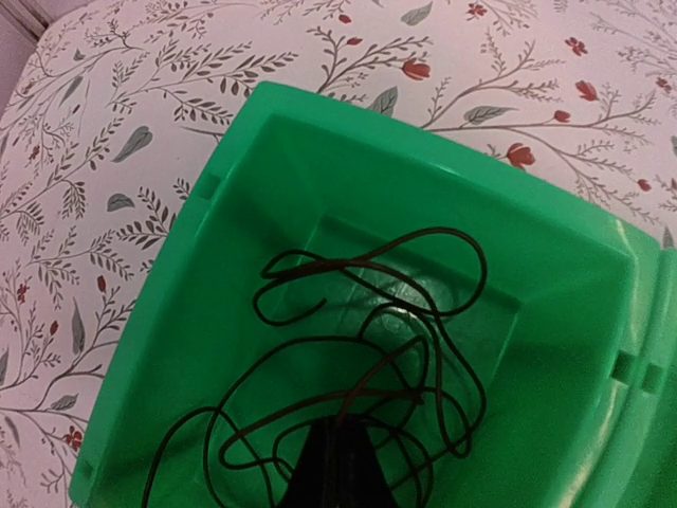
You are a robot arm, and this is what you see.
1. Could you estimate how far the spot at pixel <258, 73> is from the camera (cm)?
19.3
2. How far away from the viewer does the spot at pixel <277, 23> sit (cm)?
20.3
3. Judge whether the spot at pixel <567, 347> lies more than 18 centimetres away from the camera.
no
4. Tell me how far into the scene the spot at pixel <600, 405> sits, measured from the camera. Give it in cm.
6.3
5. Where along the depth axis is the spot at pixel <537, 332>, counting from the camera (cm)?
11.2
